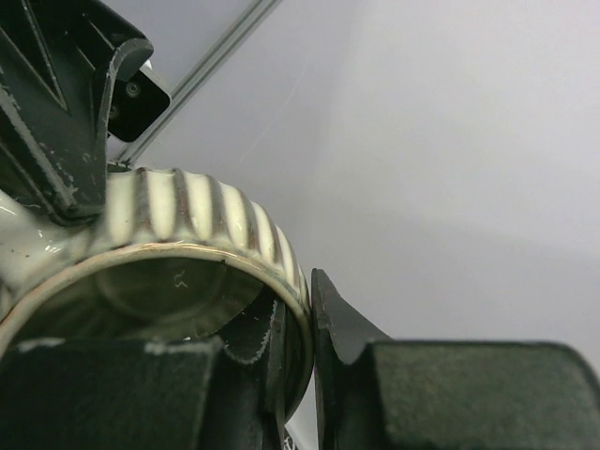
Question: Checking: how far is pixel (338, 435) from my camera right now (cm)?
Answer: about 6.5 cm

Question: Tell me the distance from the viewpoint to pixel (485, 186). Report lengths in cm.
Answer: about 63.8 cm

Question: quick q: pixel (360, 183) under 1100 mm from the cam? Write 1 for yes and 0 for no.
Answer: 1

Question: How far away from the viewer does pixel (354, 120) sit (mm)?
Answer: about 729 mm

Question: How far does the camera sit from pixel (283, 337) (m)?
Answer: about 0.102 m

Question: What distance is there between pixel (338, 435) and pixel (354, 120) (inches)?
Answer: about 28.2 in

